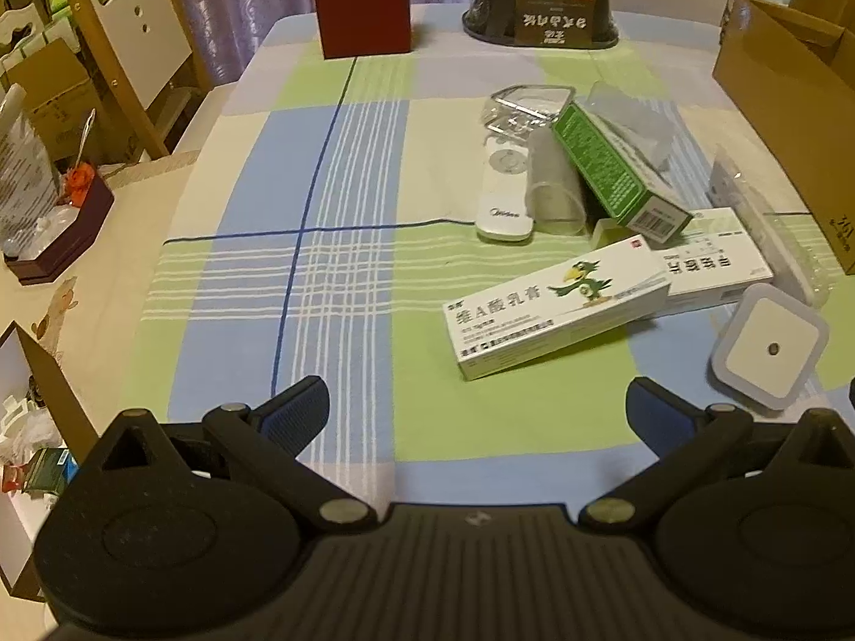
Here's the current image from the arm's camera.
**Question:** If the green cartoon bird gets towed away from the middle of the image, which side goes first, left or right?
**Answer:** right

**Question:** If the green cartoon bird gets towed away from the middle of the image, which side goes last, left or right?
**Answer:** left

